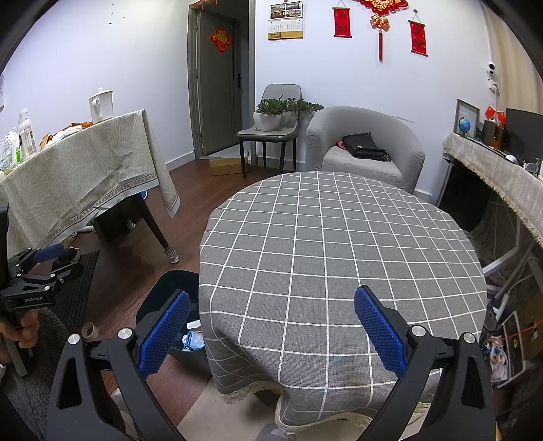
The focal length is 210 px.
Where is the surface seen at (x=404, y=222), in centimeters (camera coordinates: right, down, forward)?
(24.6, -1.2, 32.9)

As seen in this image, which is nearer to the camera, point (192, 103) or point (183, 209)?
point (183, 209)

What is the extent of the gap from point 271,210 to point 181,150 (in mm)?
2281

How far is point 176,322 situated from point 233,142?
311.3 cm

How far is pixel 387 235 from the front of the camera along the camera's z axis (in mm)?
298

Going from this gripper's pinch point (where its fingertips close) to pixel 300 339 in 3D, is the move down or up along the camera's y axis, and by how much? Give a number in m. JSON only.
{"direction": "down", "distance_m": 0.066}

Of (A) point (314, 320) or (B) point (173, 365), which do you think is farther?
(B) point (173, 365)

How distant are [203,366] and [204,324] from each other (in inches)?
14.97

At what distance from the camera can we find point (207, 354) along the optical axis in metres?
0.23

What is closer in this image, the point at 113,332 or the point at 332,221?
the point at 332,221

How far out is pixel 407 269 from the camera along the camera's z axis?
9.30 inches

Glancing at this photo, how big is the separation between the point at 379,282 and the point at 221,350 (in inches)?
7.99

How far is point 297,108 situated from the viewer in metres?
1.40

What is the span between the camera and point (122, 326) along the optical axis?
0.65 metres

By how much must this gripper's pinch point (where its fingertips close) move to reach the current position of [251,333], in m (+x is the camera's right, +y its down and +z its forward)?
(-0.019, 0.062, 0.048)

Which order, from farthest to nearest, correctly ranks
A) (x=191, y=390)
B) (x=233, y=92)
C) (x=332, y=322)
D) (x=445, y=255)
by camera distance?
(x=233, y=92) > (x=191, y=390) > (x=445, y=255) > (x=332, y=322)

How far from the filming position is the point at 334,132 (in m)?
1.32

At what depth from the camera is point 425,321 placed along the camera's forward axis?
0.17 meters

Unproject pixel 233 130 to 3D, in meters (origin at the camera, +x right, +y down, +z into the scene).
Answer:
(-0.543, -1.430, 2.770)

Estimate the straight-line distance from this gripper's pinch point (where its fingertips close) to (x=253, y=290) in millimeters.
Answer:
99

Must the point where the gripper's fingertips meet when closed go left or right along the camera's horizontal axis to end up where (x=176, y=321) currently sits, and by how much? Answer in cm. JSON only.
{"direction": "left", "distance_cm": 4.8}

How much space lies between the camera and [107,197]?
526 mm

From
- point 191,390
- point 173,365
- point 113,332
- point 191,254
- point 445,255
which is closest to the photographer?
point 445,255

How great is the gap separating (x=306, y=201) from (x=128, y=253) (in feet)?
3.65

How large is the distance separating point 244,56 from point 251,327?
330.9 centimetres

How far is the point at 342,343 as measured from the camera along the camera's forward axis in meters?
0.17

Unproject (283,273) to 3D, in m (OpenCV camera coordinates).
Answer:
(0.015, 0.052, 0.242)
